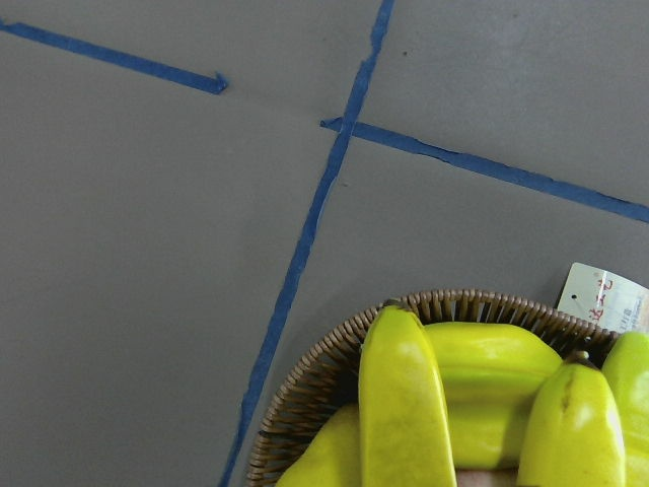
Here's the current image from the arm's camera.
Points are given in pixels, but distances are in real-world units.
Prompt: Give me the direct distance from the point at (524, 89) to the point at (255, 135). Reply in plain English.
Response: Close to 17.7 centimetres.

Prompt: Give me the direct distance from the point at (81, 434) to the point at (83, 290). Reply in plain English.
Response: Close to 9.5 centimetres.

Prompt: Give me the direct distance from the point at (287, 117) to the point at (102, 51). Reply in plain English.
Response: Close to 14.5 centimetres.

